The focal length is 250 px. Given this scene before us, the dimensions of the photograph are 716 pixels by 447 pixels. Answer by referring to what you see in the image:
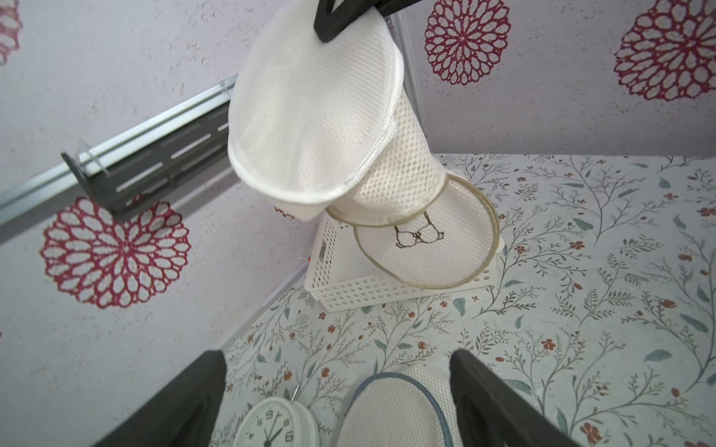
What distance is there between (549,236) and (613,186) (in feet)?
0.57

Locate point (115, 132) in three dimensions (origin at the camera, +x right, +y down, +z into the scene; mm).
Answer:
(-368, -137, 409)

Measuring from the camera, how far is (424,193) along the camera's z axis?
218 mm

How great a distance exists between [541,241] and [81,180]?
0.75m

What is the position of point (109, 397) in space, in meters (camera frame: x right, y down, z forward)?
(-0.458, 0.329, 0.496)

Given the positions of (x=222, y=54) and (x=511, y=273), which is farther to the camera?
(x=222, y=54)

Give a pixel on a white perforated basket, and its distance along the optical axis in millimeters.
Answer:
(349, 295), 475 millimeters

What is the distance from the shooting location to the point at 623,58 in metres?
0.46

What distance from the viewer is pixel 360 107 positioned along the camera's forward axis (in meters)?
0.19

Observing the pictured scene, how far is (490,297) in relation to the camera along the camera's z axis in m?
0.41

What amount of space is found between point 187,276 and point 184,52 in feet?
1.33

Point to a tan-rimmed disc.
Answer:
(425, 258)

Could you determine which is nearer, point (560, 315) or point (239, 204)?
point (560, 315)

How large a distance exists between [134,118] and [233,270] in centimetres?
33.5

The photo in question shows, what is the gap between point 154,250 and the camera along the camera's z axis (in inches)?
19.40

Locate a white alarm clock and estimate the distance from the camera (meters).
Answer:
(275, 425), 0.338 meters

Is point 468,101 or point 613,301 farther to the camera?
point 468,101

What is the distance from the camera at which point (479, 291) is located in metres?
0.42

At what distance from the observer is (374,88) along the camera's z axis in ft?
0.60

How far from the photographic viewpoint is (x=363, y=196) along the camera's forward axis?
21.3cm
